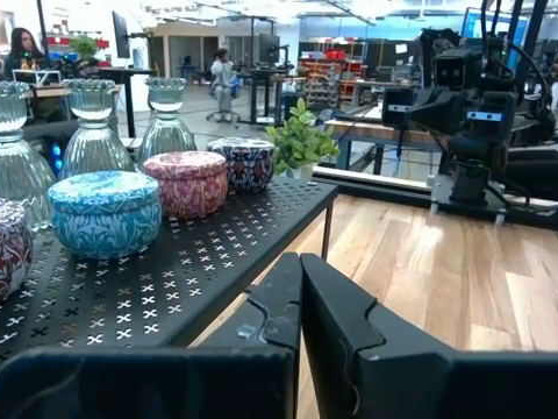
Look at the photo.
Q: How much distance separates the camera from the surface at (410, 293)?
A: ~0.450 metres
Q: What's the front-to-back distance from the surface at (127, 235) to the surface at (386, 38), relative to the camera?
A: ~3.535 metres
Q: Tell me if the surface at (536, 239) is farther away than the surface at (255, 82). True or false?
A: False
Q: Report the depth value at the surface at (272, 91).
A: ~4.055 metres
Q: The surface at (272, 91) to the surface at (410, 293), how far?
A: ~3.862 metres
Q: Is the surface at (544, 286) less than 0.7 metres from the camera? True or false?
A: True
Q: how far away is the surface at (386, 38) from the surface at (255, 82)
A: ~1.375 metres
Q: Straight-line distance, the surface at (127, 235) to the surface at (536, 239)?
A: ~0.652 metres
